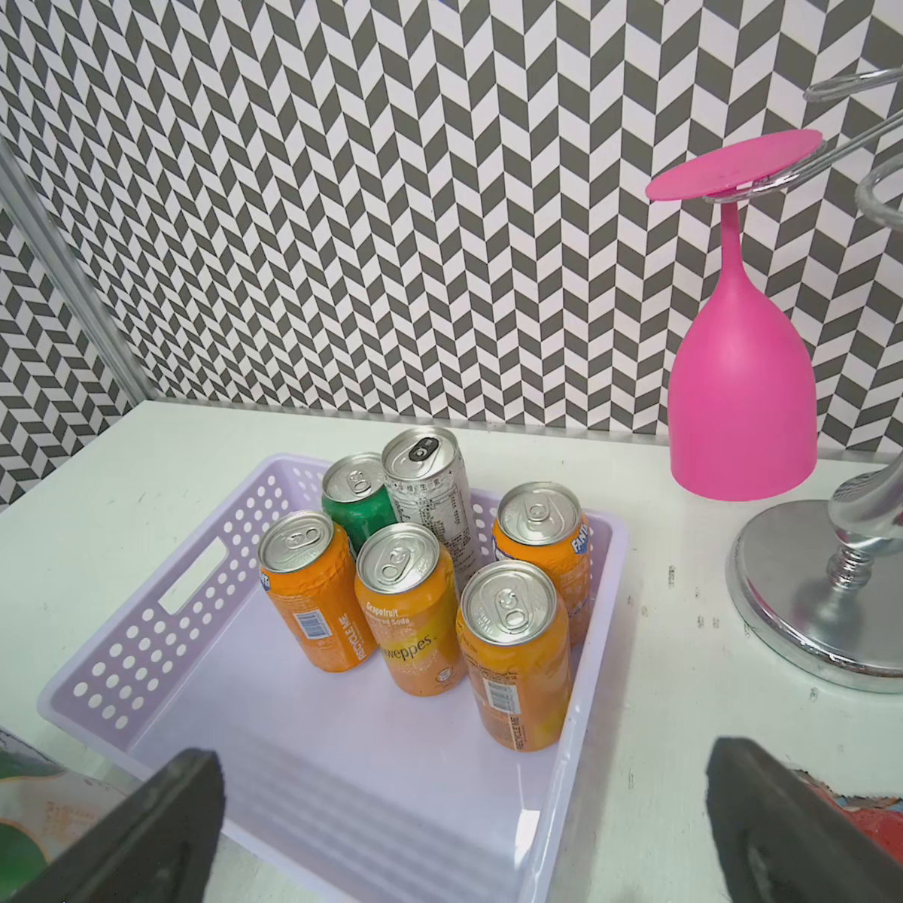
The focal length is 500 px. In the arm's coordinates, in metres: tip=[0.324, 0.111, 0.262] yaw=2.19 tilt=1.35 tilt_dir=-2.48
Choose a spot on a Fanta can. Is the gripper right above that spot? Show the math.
Fanta can: pixel (539, 539)
Where the gripper would land: below the picture
Gap right in the picture: about 0.039 m
Gap up in the picture: about 0.176 m
Picture right, in the arm's axes = (cos(yaw), sin(yaw)) = (cos(2.19), sin(2.19)) = (-0.580, 0.814)
Picture up, in the arm's axes = (-sin(yaw), cos(yaw)) = (-0.814, -0.580)
Move = gap right * picture right + gap up * picture up = 0.039 * (-0.580, 0.814) + 0.176 * (-0.814, -0.580) = (-0.166, -0.070) m
New position = tip + move = (0.324, 0.111) + (-0.166, -0.070) = (0.158, 0.041) m
Length of the move = sqrt((-0.166)^2 + (-0.070)^2) = 0.180 m
Lined up (within 0.02 m)? 0.180 >= 0.02, so no
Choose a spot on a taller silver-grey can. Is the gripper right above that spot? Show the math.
Taller silver-grey can: pixel (434, 487)
Where the gripper would land: below the picture
Gap right in the picture: about -0.023 m
Gap up in the picture: about 0.214 m
Picture right, in the arm's axes = (cos(yaw), sin(yaw)) = (cos(2.19), sin(2.19)) = (-0.580, 0.814)
Picture up, in the arm's axes = (-sin(yaw), cos(yaw)) = (-0.814, -0.580)
Move = gap right * picture right + gap up * picture up = -0.023 * (-0.580, 0.814) + 0.214 * (-0.814, -0.580) = (-0.161, -0.143) m
New position = tip + move = (0.324, 0.111) + (-0.161, -0.143) = (0.163, -0.032) m
Length of the move = sqrt((-0.161)^2 + (-0.143)^2) = 0.215 m
Lined up (within 0.02 m)? 0.215 >= 0.02, so no
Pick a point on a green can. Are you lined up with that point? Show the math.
Green can: pixel (359, 506)
Where the gripper would land: below the picture
Gap right in the picture: about -0.080 m
Gap up in the picture: about 0.227 m
Picture right, in the arm's axes = (cos(yaw), sin(yaw)) = (cos(2.19), sin(2.19)) = (-0.580, 0.814)
Picture up, in the arm's axes = (-sin(yaw), cos(yaw)) = (-0.814, -0.580)
Move = gap right * picture right + gap up * picture up = -0.080 * (-0.580, 0.814) + 0.227 * (-0.814, -0.580) = (-0.138, -0.197) m
New position = tip + move = (0.324, 0.111) + (-0.138, -0.197) = (0.186, -0.086) m
Length of the move = sqrt((-0.138)^2 + (-0.197)^2) = 0.241 m
Lined up (within 0.02 m)? 0.241 >= 0.02, so no
